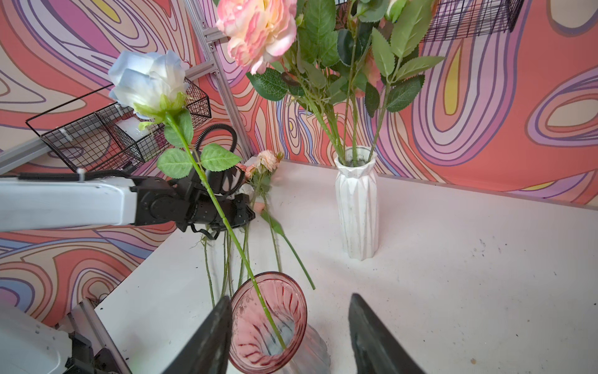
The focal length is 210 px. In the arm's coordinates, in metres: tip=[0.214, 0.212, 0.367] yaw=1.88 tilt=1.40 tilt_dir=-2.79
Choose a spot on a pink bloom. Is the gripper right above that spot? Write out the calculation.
Pink bloom: at (258, 22)
Spot straight below the gripper: below the picture
Error right in the picture ≈ 0.004 m
Error up in the picture ≈ 0.158 m
Picture right, in the arm's axes = (cos(yaw), sin(yaw)) = (cos(1.88), sin(1.88)) = (-0.304, 0.953)
Picture up, in the arm's axes = (-sin(yaw), cos(yaw)) = (-0.953, -0.304)
Move = error right × picture right + error up × picture up = 0.004 × (-0.304, 0.953) + 0.158 × (-0.953, -0.304) = (-0.152, -0.044) m
Goal = tip + move = (0.214, 0.212) + (-0.152, -0.044) = (0.062, 0.168) m
Distance to move = √((-0.152)² + (-0.044)²) = 0.158 m
Lined up (within 0.02 m)? 0.158 ≥ 0.02, so no
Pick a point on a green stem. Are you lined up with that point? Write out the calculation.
Green stem: at (171, 121)
Spot straight below the gripper: below the picture
Error right in the picture ≈ -0.123 m
Error up in the picture ≈ 0.188 m
Picture right, in the arm's axes = (cos(yaw), sin(yaw)) = (cos(1.88), sin(1.88)) = (-0.304, 0.953)
Picture up, in the arm's axes = (-sin(yaw), cos(yaw)) = (-0.953, -0.304)
Move = error right × picture right + error up × picture up = -0.123 × (-0.304, 0.953) + 0.188 × (-0.953, -0.304) = (-0.142, -0.174) m
Goal = tip + move = (0.214, 0.212) + (-0.142, -0.174) = (0.072, 0.038) m
Distance to move = √((-0.142)² + (-0.174)²) = 0.225 m
Lined up (within 0.02 m)? 0.225 ≥ 0.02, so no
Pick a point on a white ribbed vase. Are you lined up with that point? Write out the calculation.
White ribbed vase: at (356, 179)
Spot straight below the gripper: below the picture
Error right in the picture ≈ 0.092 m
Error up in the picture ≈ 0.246 m
Picture right, in the arm's axes = (cos(yaw), sin(yaw)) = (cos(1.88), sin(1.88)) = (-0.304, 0.953)
Picture up, in the arm's axes = (-sin(yaw), cos(yaw)) = (-0.953, -0.304)
Move = error right × picture right + error up × picture up = 0.092 × (-0.304, 0.953) + 0.246 × (-0.953, -0.304) = (-0.262, 0.013) m
Goal = tip + move = (0.214, 0.212) + (-0.262, 0.013) = (-0.048, 0.225) m
Distance to move = √((-0.262)² + 0.013²) = 0.262 m
Lined up (within 0.02 m)? 0.262 ≥ 0.02, so no
